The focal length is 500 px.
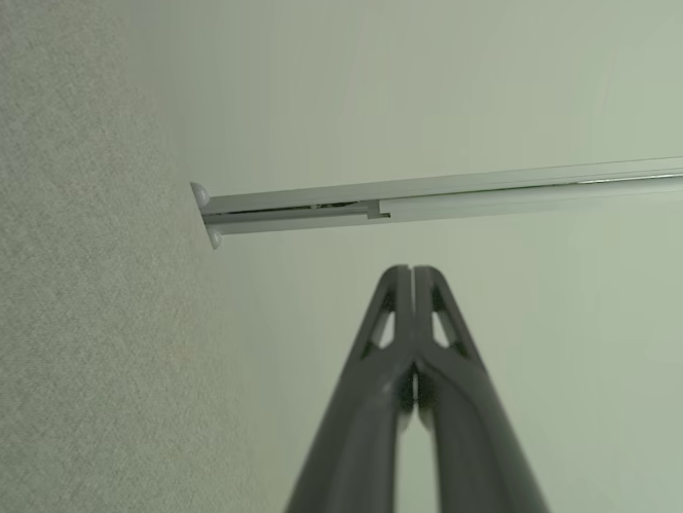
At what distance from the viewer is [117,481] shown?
26.6 centimetres

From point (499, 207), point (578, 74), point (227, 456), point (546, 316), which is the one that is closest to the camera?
point (227, 456)

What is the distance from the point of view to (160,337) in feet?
1.078

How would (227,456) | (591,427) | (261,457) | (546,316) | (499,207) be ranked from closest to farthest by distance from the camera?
(227,456) < (261,457) < (499,207) < (546,316) < (591,427)

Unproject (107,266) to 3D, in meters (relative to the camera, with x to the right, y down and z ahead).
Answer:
(-0.119, 0.005, 0.282)

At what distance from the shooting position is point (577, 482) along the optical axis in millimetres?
1116

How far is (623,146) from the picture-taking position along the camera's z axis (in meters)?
0.685

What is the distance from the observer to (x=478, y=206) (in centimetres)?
76.0

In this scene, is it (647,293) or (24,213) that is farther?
(647,293)

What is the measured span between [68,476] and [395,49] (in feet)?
1.921

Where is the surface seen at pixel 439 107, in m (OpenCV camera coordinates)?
(0.139, -0.209, 0.685)

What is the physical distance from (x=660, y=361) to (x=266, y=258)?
77.6cm

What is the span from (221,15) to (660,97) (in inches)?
23.80

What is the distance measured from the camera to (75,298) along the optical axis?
0.831 ft

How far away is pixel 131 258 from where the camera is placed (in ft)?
1.007

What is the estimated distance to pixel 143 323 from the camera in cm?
30.9

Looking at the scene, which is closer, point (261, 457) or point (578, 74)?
point (261, 457)

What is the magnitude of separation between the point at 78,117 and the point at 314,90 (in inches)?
17.94

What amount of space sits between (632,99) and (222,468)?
2.217 feet

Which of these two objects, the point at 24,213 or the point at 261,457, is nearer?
the point at 24,213

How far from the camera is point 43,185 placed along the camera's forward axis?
0.792 ft

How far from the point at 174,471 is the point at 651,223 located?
762 millimetres

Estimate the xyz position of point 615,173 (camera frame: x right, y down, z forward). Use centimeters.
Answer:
(42.1, -12.8, 71.0)
